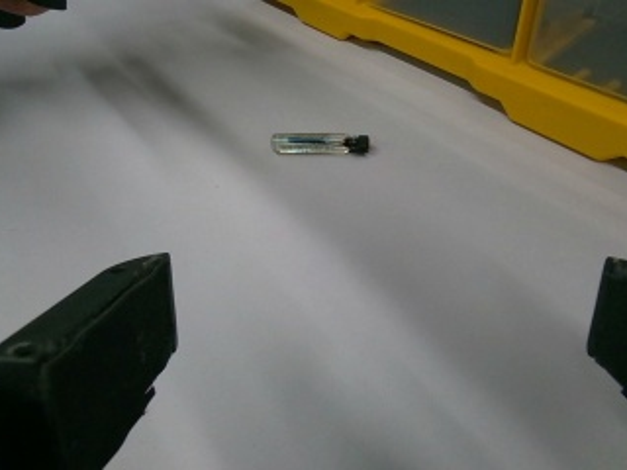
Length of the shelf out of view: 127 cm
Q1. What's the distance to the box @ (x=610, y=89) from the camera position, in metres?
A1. 0.181 m

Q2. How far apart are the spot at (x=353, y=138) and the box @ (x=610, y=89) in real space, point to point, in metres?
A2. 0.119 m

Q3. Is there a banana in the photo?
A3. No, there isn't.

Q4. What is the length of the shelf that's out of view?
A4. The shelf is 127 cm long.

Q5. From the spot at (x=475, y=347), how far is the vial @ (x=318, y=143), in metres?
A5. 0.129 m

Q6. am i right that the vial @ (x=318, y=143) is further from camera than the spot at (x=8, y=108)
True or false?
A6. False

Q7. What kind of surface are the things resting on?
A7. They are on a smooth, plain whitish-grey surface.

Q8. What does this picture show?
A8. A small clear vial with a black cap lies on a pale surface between dark gripper jaws, with part of a yellow-framed case behind it.

